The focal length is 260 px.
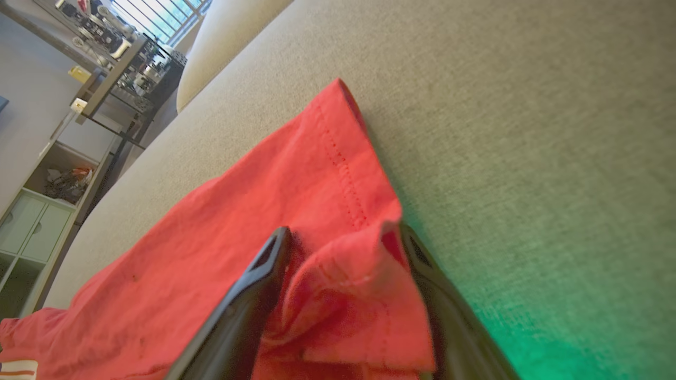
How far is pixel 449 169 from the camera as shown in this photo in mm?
95

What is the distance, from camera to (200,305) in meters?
0.12

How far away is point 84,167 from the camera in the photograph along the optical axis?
2.11m

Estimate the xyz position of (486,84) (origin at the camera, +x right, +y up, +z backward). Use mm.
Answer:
(58, 41, -100)

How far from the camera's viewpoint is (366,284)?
71mm

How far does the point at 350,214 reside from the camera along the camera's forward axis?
92mm

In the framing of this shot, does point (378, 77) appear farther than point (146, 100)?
No

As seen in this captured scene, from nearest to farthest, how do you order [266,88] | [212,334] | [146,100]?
[212,334]
[266,88]
[146,100]

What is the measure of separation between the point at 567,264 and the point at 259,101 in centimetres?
19.8

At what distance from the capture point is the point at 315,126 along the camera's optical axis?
4.41 inches

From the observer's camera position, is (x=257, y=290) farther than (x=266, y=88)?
No

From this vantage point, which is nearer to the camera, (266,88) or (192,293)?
(192,293)

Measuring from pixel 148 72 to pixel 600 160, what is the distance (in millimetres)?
3146

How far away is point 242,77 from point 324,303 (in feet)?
0.78

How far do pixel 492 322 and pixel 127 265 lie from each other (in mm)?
185

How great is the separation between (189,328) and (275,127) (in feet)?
0.38

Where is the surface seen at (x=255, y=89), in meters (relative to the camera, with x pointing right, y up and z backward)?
(-0.067, 0.082, -0.213)

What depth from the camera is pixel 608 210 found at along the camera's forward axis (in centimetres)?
6.7

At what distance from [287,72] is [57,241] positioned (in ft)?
8.21

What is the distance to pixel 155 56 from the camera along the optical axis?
2382mm

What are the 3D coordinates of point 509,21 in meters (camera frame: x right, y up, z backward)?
(0.072, 0.070, -0.106)

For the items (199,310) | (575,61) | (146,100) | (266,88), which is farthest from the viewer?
(146,100)

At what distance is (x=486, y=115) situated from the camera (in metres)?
0.10
